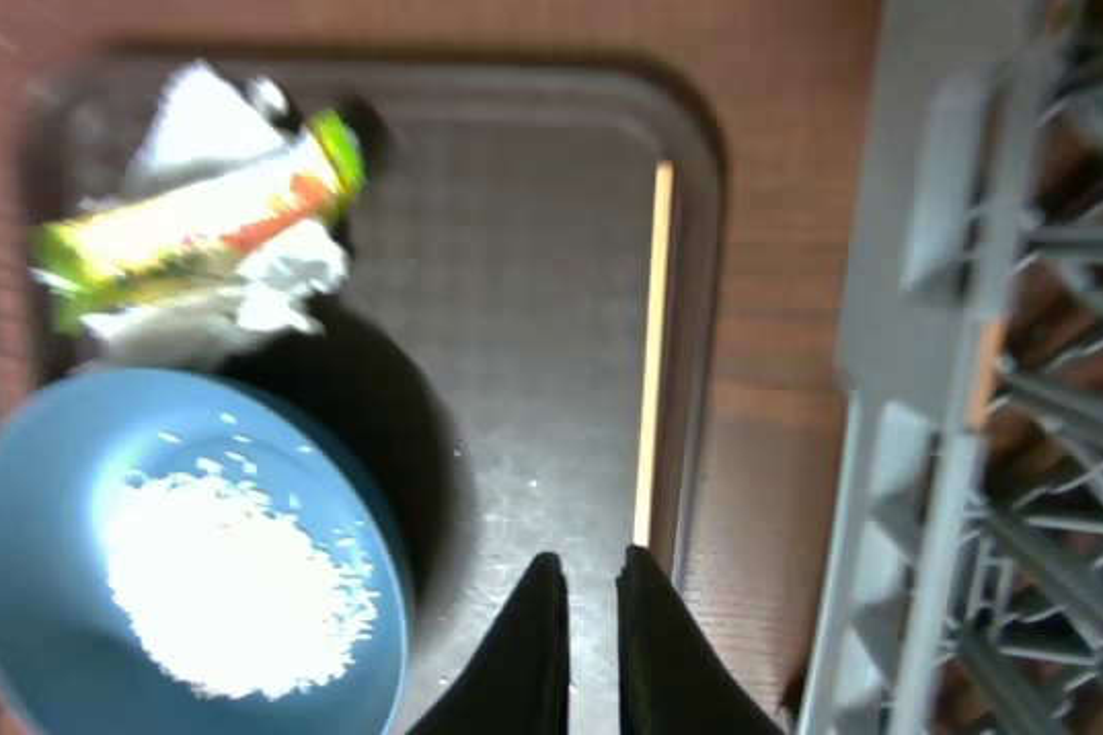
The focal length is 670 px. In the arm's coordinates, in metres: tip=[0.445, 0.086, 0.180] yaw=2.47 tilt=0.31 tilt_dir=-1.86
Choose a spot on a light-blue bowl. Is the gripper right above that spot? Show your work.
Light-blue bowl: pixel (118, 423)
Where the gripper would land: (634, 383)
Offset right in the image: about -0.227 m
Offset up in the image: about -0.022 m
Image right, in the arm's axes = (cos(yaw), sin(yaw)) = (cos(2.47), sin(2.47)) = (-0.783, 0.622)
Image up, in the arm's axes = (-sin(yaw), cos(yaw)) = (-0.622, -0.783)
Move = offset right * image right + offset up * image up = -0.227 * (-0.783, 0.622) + (-0.022) * (-0.622, -0.783) = (0.191, -0.124) m
Goal = tip + move = (0.445, 0.086) + (0.191, -0.124) = (0.636, -0.038) m
Distance to move = sqrt(0.191^2 + (-0.124)^2) = 0.228 m
Lined up (within 0.02 m)? 0.228 >= 0.02, so no
